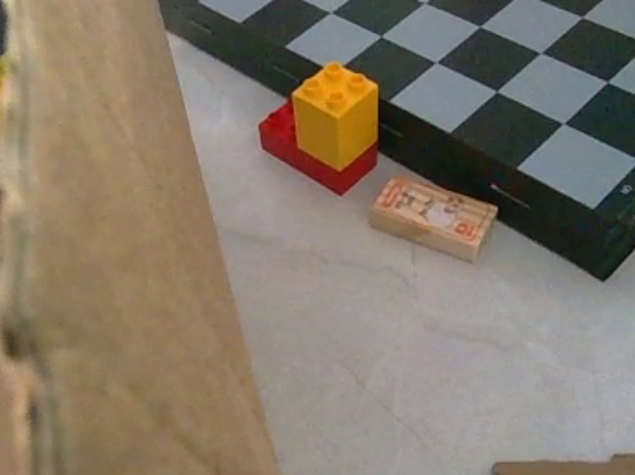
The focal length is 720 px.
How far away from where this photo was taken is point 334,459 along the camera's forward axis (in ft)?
1.03

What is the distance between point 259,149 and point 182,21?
0.408ft

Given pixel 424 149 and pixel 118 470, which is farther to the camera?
pixel 424 149

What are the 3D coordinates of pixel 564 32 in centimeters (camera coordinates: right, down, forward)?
(13.6, -11.3, 42.6)

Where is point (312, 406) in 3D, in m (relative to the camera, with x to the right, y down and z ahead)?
(-0.002, 0.078, 0.331)

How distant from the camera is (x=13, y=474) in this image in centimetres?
29.8

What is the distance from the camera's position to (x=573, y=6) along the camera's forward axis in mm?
440

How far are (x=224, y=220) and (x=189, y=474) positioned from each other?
0.35 meters

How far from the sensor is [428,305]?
36.3 cm

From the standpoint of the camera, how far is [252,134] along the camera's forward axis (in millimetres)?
451

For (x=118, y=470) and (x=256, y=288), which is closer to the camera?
(x=118, y=470)

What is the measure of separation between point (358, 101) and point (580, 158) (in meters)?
0.11

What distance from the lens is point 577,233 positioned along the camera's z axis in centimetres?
35.7

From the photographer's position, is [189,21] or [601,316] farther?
[189,21]

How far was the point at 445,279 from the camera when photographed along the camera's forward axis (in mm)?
373

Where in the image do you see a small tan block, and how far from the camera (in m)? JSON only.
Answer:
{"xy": [432, 217], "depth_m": 0.381}

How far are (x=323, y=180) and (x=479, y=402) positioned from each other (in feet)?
0.51

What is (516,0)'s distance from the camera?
1.466 ft
